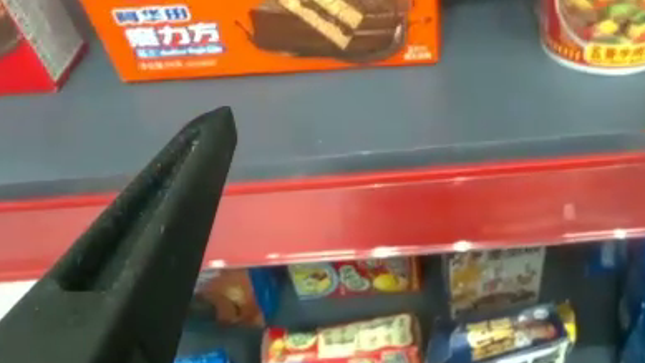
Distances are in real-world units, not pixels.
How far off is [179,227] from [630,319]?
509 millimetres

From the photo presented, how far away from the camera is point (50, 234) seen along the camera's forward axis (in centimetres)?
25.9

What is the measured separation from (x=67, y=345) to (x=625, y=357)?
54.2 cm

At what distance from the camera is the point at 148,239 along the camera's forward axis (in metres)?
0.091

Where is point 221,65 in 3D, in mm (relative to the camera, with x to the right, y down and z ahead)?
(-49, -59, 281)

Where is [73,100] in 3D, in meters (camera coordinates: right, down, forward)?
(-0.125, -0.042, 0.295)

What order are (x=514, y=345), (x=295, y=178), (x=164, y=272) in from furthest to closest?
(x=514, y=345) > (x=295, y=178) > (x=164, y=272)

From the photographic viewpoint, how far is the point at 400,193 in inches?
8.89

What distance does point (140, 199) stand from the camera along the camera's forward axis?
100 millimetres

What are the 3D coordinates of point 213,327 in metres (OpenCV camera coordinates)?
(-0.114, 0.157, 0.614)

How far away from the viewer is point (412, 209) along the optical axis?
0.228 metres

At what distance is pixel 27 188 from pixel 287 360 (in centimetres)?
31.6

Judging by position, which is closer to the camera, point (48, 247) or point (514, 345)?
point (48, 247)

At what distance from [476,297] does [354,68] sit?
14.28 inches

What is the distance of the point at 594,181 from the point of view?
0.212m

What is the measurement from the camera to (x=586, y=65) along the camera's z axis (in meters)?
0.241

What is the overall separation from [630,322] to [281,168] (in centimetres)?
41.6

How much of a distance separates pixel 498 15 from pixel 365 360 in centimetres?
34.6

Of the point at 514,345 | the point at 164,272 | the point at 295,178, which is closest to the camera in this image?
the point at 164,272

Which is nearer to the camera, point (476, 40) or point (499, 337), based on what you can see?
point (476, 40)

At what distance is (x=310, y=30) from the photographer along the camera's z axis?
26.0 cm

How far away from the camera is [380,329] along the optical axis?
20.20 inches
